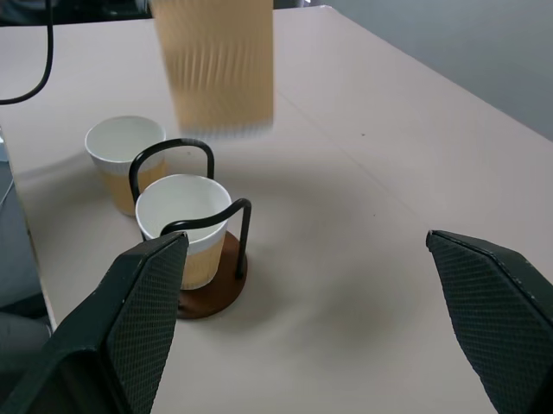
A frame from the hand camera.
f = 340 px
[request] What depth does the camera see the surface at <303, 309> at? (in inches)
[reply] 12.4 in
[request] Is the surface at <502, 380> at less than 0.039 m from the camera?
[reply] nope
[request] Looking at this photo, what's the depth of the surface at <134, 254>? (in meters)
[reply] 0.077 m
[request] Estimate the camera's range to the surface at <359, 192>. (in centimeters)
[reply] 42.9 cm
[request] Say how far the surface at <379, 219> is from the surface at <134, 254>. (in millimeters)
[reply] 362 mm
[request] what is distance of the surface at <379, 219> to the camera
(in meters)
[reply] 0.403 m
